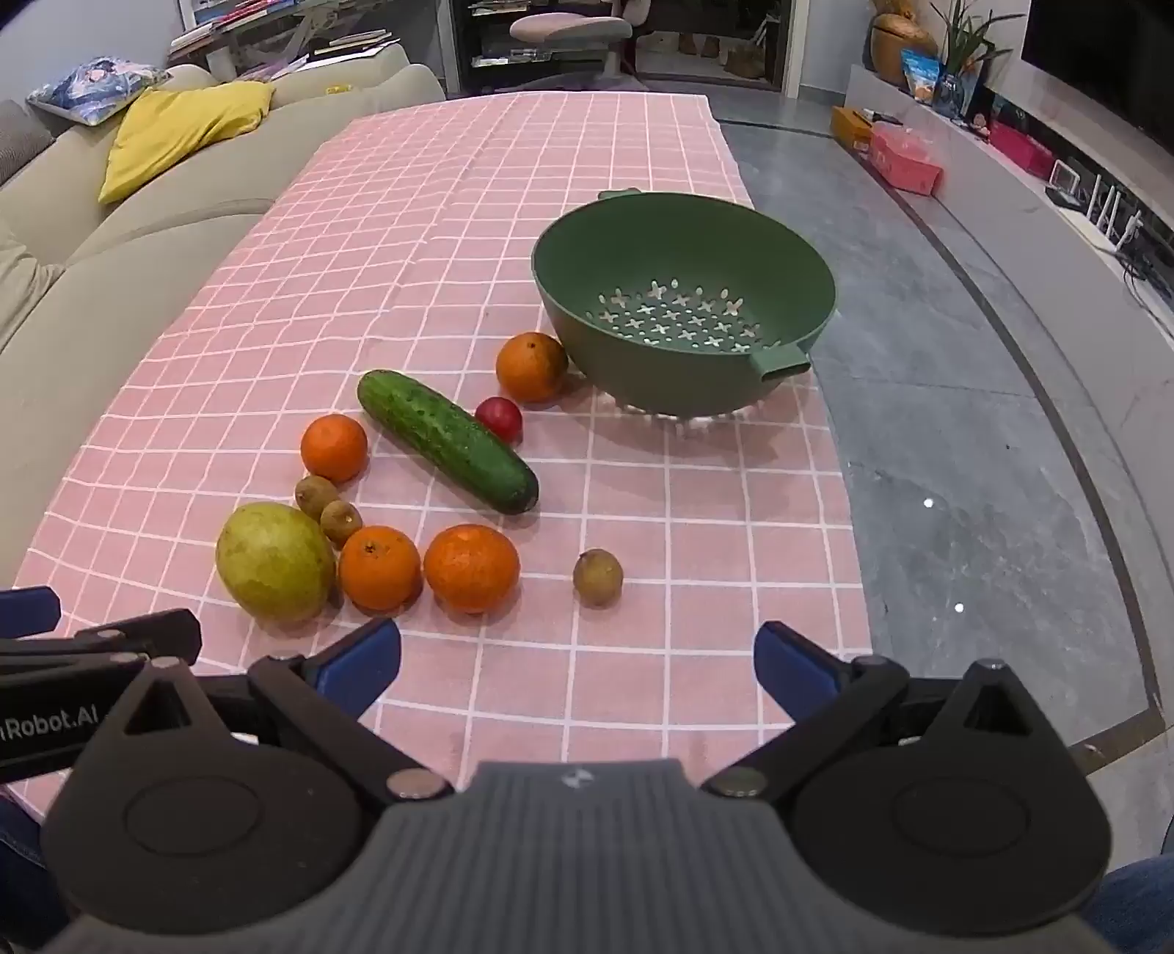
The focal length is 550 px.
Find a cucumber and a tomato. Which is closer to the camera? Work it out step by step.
Cucumber: pixel (470, 455), depth ≈ 29.7 cm
Tomato: pixel (499, 415), depth ≈ 32.9 cm
Comparison: 29.7 < 32.9
Answer: cucumber
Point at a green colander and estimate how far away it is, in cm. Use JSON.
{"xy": [682, 303], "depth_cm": 42.1}
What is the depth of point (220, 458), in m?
0.349
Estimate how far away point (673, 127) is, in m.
0.692
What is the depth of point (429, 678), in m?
0.262
